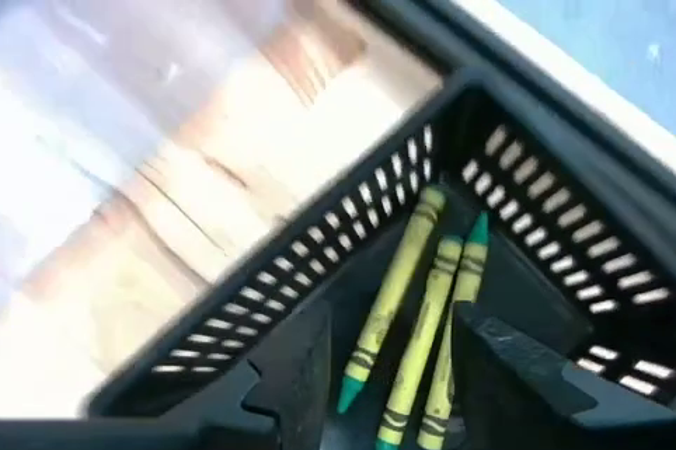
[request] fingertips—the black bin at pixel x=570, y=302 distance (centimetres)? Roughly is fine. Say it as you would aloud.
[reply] ten centimetres
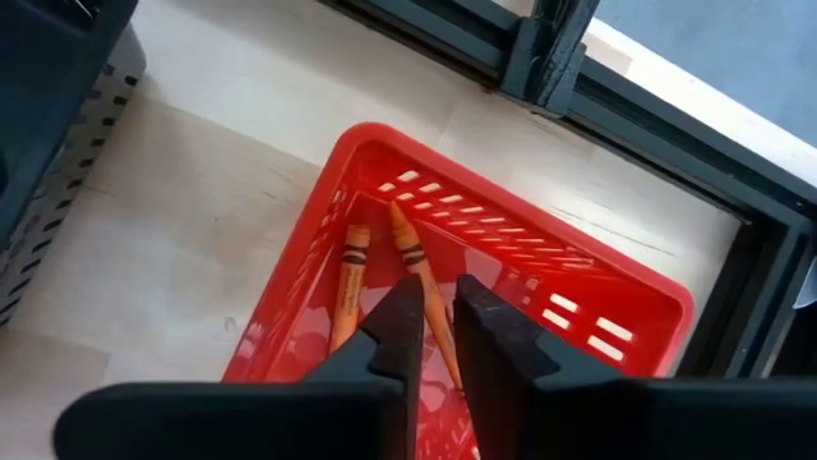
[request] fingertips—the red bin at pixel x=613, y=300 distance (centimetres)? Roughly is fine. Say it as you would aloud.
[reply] seven centimetres
